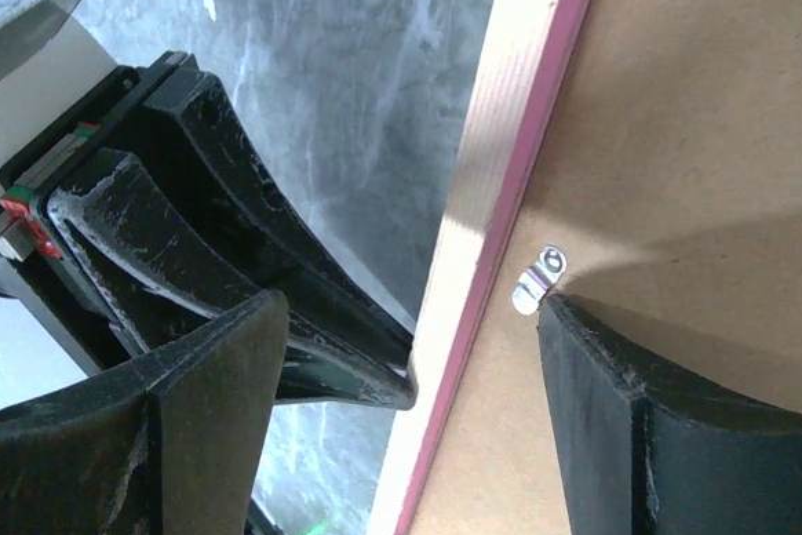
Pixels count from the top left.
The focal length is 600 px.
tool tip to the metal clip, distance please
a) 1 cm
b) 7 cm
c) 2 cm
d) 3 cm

d

